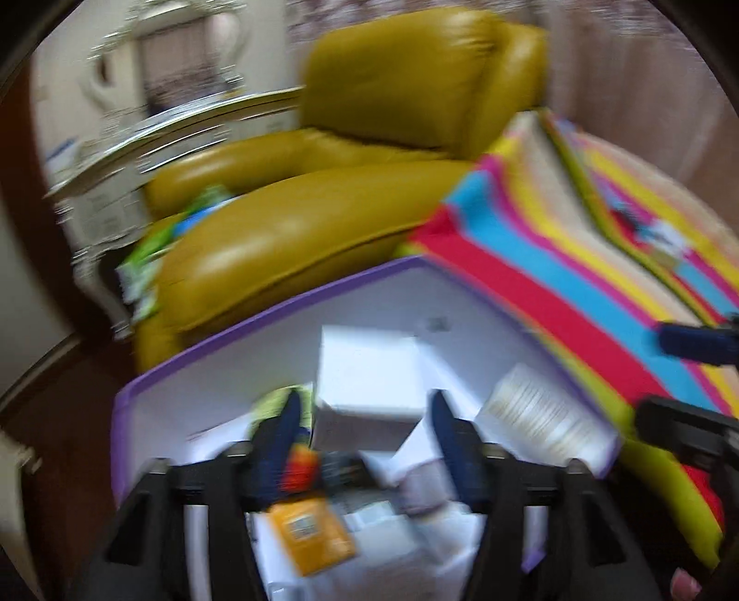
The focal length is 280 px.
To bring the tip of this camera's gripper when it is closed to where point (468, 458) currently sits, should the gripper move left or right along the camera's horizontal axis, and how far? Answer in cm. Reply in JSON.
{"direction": "right", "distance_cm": 3.1}

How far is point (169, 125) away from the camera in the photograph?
2.065ft

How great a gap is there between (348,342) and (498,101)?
0.54m

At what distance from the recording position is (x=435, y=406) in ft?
0.34

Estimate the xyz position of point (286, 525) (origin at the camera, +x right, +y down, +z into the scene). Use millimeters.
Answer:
(-61, 158, 170)

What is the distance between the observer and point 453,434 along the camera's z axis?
8.6 centimetres

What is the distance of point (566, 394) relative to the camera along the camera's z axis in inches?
6.37

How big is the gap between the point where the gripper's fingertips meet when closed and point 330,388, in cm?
4.5

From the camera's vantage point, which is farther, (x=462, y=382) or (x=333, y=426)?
(x=462, y=382)

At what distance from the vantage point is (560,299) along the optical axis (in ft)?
0.73

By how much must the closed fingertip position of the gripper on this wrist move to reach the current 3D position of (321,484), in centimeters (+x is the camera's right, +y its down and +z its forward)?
(-3.4, 9.0, 5.8)

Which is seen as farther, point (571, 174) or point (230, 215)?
point (571, 174)

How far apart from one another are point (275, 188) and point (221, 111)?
837mm

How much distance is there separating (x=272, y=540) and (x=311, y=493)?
0.206 feet

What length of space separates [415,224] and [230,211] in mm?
201

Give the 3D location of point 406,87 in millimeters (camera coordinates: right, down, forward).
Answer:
(78, -447, 409)

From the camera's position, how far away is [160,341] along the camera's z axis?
13.73 inches

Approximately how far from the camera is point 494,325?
0.21 m

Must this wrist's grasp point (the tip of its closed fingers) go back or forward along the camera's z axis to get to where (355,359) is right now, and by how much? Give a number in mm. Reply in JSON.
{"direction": "back", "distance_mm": 35}

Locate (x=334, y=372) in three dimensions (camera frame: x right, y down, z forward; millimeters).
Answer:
(-10, 17, 93)

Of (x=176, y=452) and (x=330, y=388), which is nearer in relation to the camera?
(x=330, y=388)

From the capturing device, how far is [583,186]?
32.6cm

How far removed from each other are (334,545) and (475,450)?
0.534 feet

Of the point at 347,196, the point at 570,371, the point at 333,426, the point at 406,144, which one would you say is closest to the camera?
the point at 333,426

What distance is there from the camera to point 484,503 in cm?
6.0

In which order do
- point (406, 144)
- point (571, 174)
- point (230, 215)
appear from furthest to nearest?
point (406, 144), point (571, 174), point (230, 215)

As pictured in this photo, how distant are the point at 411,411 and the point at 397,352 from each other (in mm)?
22
